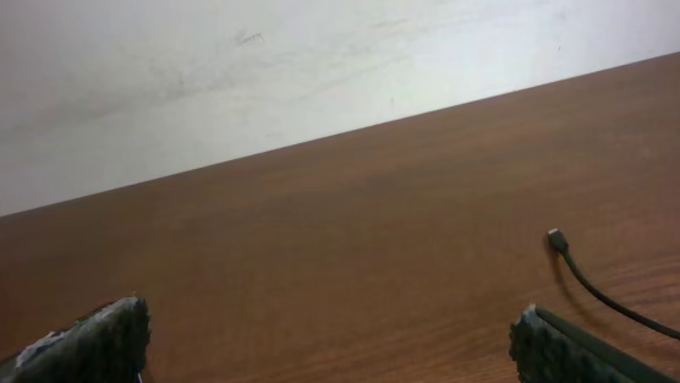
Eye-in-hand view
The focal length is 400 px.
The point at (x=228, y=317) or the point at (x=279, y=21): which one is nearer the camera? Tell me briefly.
The point at (x=228, y=317) is closest.
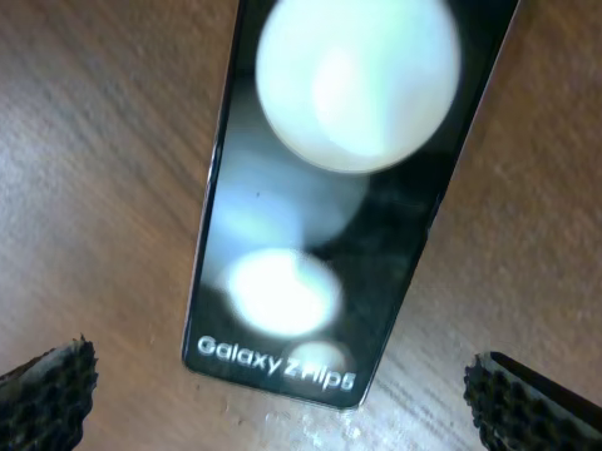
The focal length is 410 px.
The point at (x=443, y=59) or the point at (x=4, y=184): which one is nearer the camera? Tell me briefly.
The point at (x=443, y=59) is closest.
